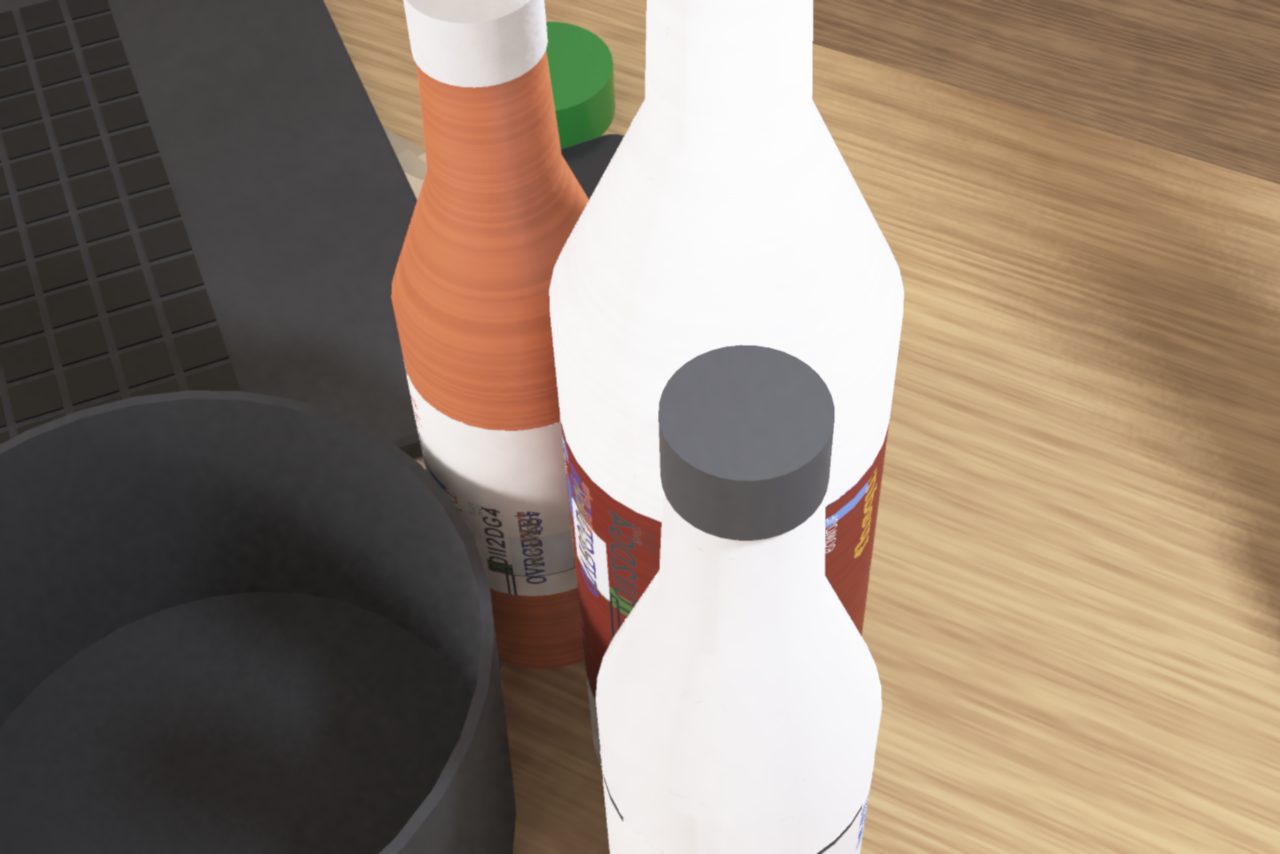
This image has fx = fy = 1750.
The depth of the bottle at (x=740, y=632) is 32.2 centimeters.
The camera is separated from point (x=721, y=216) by 33.2 centimeters.
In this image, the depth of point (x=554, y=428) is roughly 44.7 centimeters.
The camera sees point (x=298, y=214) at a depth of 64.6 centimeters.
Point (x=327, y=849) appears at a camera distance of 49.4 centimeters.
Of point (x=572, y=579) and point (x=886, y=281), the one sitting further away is point (x=572, y=579).
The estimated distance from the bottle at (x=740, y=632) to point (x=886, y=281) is 8.6 centimeters.
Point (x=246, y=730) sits 51.9 centimeters from the camera.
